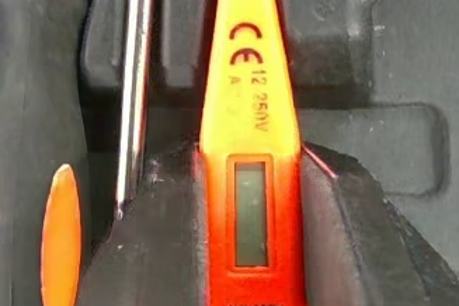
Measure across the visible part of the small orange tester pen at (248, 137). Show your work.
Real size ~ 1.6 cm
Edge pixels: (199, 138), (299, 137)
Size in the image = sqrt((299 - 199)**2 + (138 - 137)**2) = 100 px
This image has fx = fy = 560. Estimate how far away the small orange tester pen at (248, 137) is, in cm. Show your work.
Distance = focal length * real size / size in the image = 560 * 1.6 / 100 = 9.0 cm
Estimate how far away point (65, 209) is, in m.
0.10
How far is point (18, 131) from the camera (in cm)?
10.1
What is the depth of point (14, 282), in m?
0.10
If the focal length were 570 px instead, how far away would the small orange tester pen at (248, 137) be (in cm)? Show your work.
Distance = focal length * real size / size in the image = 570 * 1.6 / 100 = 9.1 cm
